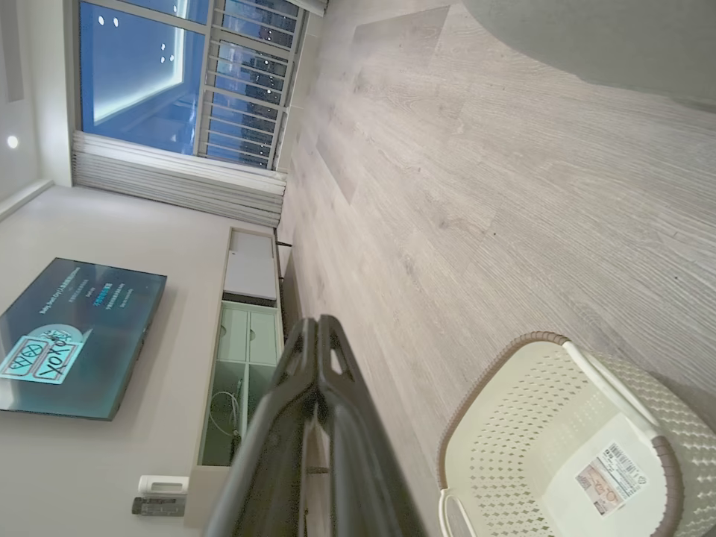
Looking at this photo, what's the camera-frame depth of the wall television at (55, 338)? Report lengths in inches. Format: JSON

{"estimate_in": 69.2}

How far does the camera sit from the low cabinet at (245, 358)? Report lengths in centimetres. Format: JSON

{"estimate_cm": 172.3}

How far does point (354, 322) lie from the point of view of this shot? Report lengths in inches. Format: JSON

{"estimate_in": 56.8}

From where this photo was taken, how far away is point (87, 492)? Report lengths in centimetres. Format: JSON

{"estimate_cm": 129.9}

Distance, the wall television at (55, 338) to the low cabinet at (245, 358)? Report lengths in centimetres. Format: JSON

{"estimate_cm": 104.2}

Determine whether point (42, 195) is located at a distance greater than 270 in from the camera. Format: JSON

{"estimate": false}

